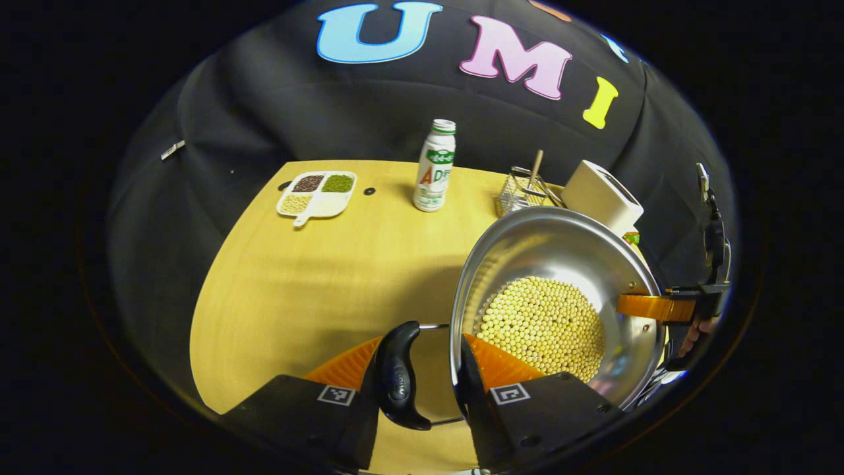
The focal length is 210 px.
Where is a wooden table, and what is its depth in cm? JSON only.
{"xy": [316, 277], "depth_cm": 29.2}
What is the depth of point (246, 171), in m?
0.501
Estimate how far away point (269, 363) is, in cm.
18.0
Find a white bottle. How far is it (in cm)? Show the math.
Position in the image: (435, 164)
Edge pixels: (418, 162), (451, 168)
Size in pixels = sqrt((451 - 418)^2 + (168 - 162)^2) = 34 px
True size ≈ 5.8 cm
Depth = focal length * true size / size in pixels = 210 * 5.8 / 34 = 35.8 cm
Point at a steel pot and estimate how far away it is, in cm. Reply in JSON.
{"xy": [561, 256], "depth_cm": 21.4}
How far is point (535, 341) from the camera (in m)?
0.165
